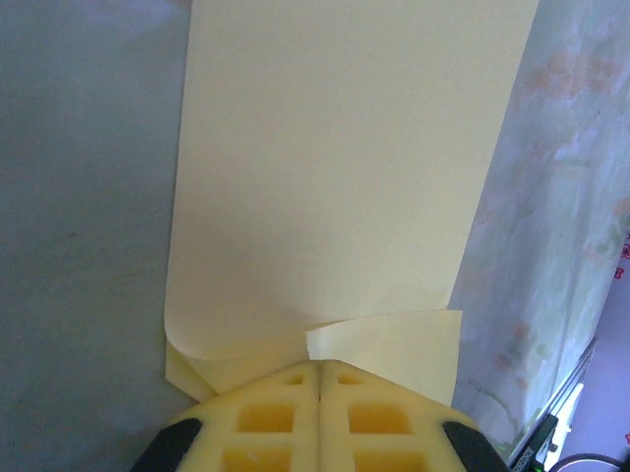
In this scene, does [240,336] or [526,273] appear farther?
[526,273]

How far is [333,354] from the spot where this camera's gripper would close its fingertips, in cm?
0.4

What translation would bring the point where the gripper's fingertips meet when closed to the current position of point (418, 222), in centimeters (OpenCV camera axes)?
(2.8, -3.3, 1.4)

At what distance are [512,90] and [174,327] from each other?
129mm

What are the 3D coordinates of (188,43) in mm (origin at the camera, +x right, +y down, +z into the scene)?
(-17, -27, 53)

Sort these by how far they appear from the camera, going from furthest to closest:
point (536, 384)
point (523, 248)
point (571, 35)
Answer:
point (536, 384)
point (523, 248)
point (571, 35)

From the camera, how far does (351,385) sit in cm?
7.7

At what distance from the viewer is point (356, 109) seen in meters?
0.08

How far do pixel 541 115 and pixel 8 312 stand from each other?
0.588 feet

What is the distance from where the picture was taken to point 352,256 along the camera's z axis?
3.61 inches

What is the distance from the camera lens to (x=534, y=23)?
5.00 inches

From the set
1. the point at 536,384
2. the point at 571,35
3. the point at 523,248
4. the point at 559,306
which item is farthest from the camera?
the point at 536,384

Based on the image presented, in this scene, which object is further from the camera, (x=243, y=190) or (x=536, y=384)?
(x=536, y=384)

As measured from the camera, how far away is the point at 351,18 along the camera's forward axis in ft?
0.24

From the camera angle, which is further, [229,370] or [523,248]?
[523,248]

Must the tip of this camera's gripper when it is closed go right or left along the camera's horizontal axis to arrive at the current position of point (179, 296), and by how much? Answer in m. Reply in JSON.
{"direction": "left", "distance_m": 0.023}

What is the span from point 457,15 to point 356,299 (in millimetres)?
75

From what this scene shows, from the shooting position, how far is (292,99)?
0.221ft

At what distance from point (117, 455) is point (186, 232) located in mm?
39

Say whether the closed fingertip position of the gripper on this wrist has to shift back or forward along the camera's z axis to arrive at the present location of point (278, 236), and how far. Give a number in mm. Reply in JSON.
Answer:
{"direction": "back", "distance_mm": 21}

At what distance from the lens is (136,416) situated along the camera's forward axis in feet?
0.21

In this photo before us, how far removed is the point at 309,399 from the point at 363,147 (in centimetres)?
5.2

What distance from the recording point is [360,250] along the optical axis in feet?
0.31

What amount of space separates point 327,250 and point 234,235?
0.03 m

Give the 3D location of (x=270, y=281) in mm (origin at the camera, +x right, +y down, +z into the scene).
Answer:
(-9, 9, 76)

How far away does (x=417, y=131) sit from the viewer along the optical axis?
0.10m

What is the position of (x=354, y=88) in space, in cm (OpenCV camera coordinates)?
(0.8, -3.0, 7.7)
